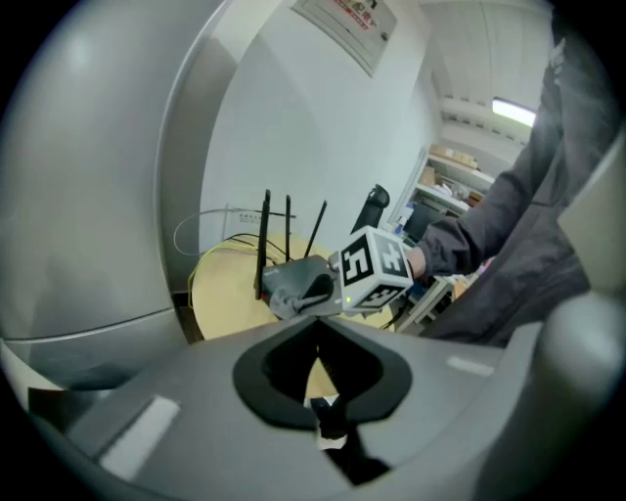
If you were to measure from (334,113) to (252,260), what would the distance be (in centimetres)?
67.5

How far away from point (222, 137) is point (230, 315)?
1.637ft

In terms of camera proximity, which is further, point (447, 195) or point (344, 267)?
point (447, 195)

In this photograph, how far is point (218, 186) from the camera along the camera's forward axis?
1.396 feet

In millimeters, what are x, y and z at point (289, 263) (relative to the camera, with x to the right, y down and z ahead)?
(-71, 40, 395)

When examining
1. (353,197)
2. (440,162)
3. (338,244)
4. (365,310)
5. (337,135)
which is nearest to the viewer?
(365,310)

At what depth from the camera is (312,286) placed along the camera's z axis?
25.8 centimetres

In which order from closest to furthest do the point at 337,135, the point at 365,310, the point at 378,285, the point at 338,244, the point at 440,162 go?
the point at 378,285, the point at 365,310, the point at 337,135, the point at 338,244, the point at 440,162

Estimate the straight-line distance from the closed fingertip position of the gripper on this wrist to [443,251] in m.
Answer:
0.194

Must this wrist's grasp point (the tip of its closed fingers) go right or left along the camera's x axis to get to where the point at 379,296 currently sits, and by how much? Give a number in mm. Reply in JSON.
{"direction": "right", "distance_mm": 64}

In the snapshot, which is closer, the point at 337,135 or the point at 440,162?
the point at 337,135

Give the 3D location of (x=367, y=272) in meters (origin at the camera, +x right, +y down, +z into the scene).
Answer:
(0.053, 0.024, 0.144)

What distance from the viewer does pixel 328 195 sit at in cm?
73.7

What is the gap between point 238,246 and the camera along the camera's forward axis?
0.441 metres

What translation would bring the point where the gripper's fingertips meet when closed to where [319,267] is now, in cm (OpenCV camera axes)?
(0.5, 0.2, 32.6)

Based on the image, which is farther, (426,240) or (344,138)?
(344,138)

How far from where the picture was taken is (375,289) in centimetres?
14.0

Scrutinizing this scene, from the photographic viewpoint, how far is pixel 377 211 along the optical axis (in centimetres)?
131.2

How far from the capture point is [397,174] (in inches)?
51.24

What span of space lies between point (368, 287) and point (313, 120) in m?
0.641

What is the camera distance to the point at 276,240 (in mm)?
588

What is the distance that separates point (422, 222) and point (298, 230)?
1454mm

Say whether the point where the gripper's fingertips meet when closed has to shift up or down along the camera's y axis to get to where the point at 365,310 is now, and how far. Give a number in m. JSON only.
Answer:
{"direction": "down", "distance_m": 0.026}

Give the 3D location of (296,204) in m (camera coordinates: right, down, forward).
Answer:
(-0.083, -0.205, 0.652)

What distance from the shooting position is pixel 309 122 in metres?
0.472

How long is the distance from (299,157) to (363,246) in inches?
21.18

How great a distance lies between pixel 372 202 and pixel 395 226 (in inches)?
27.38
